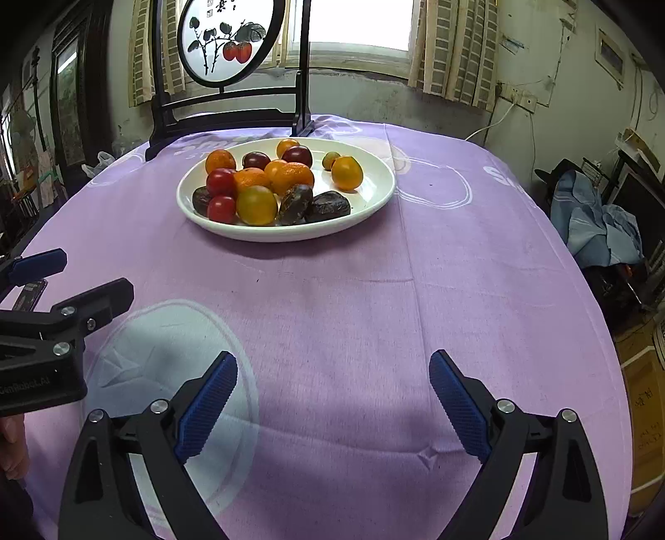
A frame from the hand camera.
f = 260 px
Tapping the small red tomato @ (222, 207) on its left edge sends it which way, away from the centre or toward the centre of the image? toward the centre
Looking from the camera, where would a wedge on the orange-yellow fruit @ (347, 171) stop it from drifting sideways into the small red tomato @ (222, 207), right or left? left
